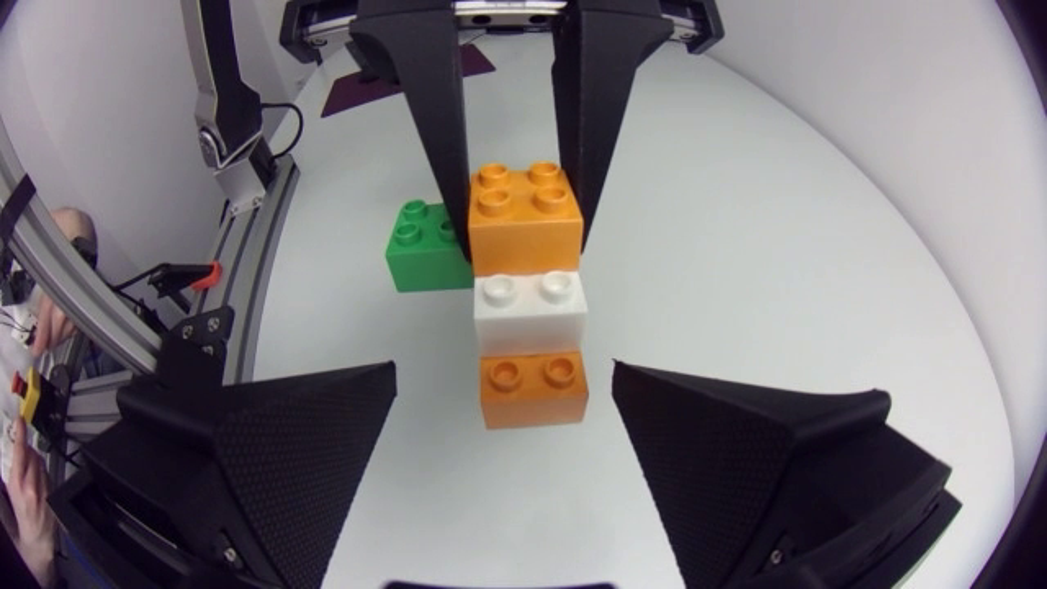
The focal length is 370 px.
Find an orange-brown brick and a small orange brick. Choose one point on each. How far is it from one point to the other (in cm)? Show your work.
Orange-brown brick: at (525, 215), depth: about 10.0 cm
Small orange brick: at (532, 385), depth: about 10.4 cm
Difference in the image plane: about 4.8 cm
Depth difference = 10.4 - 10.0 = 0.4 cm
Distance = sqrt(difference in the image plane^2 + depth difference^2) = sqrt(4.8^2 + 0.4^2) = 4.8 cm
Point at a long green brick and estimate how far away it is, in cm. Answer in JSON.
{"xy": [427, 262], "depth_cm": 12.6}
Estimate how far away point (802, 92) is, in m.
0.477
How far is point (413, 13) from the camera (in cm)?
8.3
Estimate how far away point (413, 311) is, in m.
0.302
